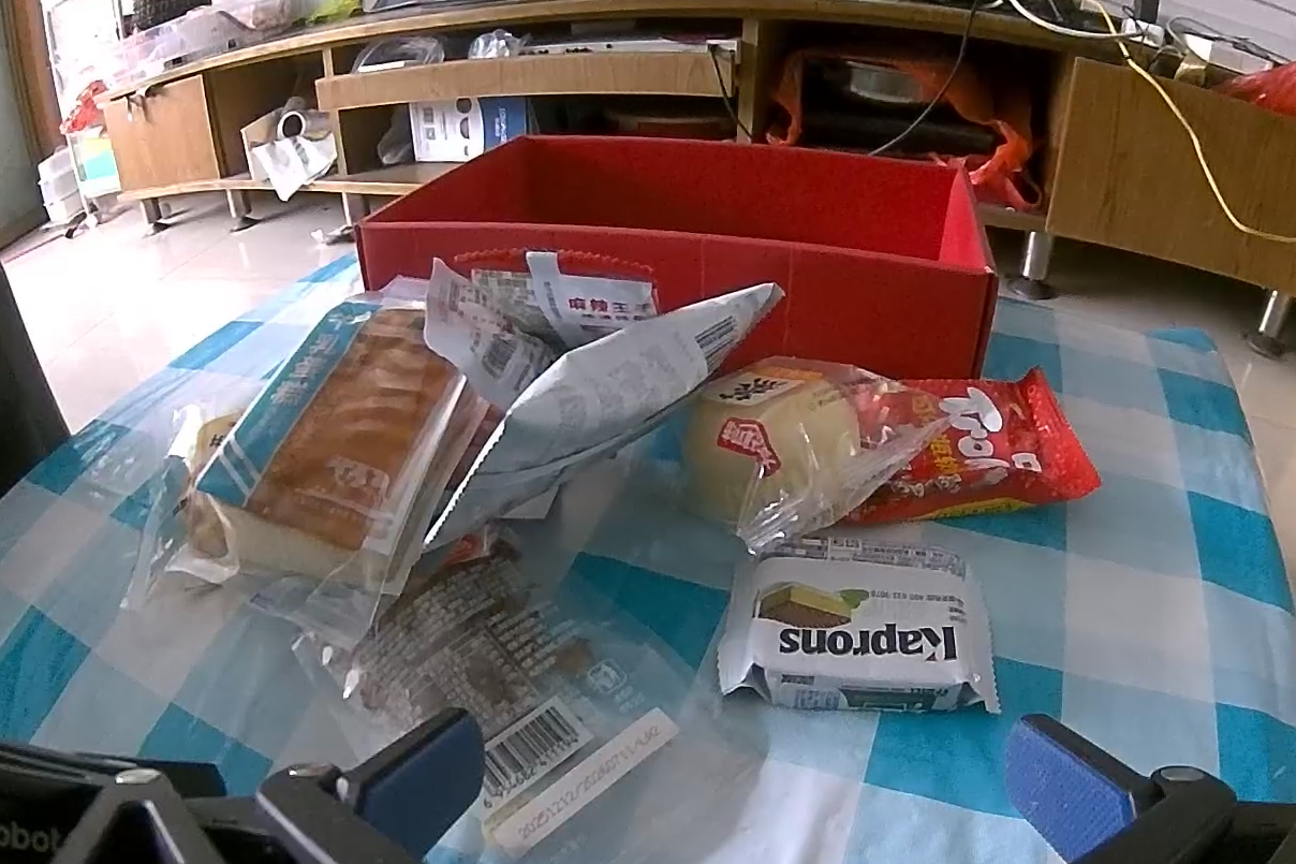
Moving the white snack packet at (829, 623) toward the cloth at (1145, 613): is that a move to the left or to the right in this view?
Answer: Right.
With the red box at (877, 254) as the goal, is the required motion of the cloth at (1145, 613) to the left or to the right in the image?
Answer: Left.
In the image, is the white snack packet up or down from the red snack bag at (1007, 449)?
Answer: Down.
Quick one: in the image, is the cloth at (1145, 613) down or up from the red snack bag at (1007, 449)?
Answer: Down.
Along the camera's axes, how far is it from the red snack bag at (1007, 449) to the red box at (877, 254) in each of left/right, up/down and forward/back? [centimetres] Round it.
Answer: 5 centimeters to the left, 7 centimeters up, 1 centimeter back.
